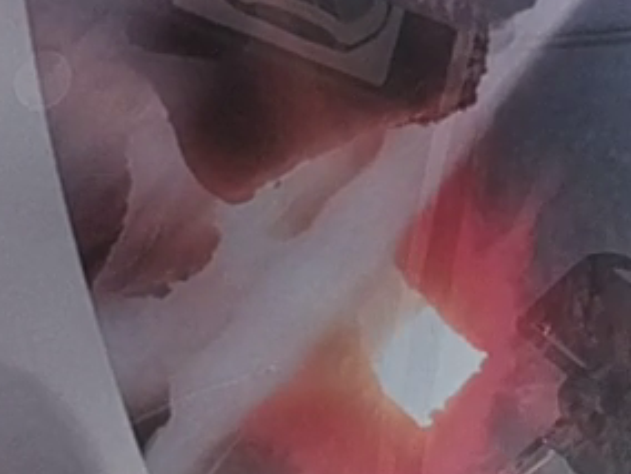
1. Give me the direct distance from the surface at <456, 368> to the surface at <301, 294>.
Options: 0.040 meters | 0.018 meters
0.040 meters
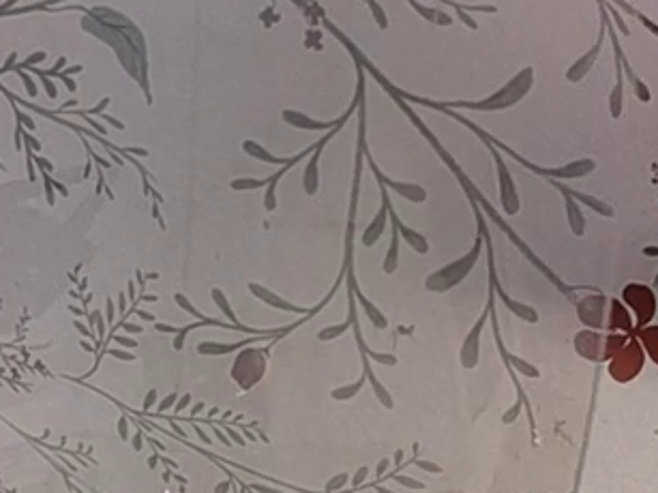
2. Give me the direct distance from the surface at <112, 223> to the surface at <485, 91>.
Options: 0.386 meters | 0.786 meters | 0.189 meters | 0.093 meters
0.093 meters
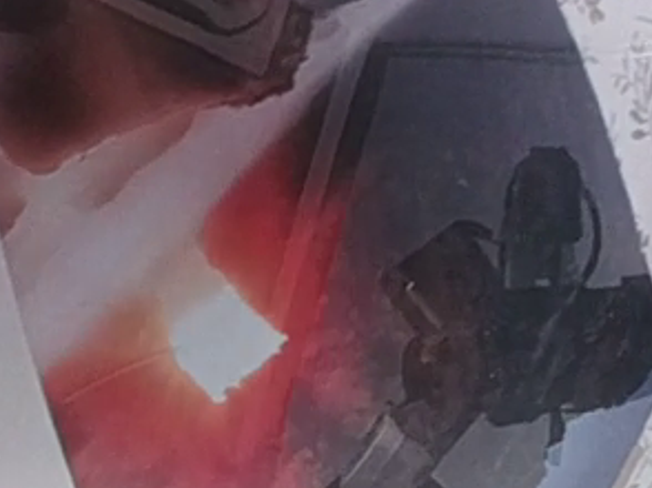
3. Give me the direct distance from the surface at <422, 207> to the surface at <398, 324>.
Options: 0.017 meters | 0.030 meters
0.030 meters
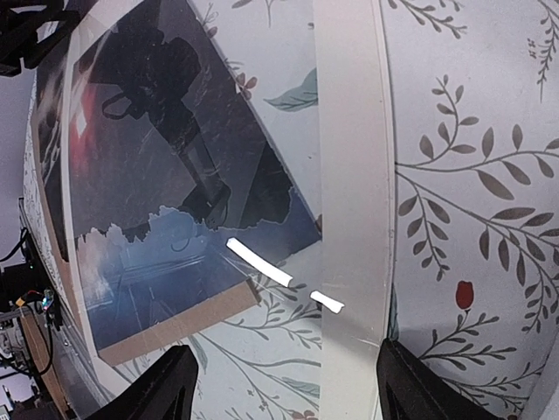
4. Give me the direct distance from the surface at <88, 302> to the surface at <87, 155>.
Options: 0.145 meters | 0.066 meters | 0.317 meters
0.145 meters
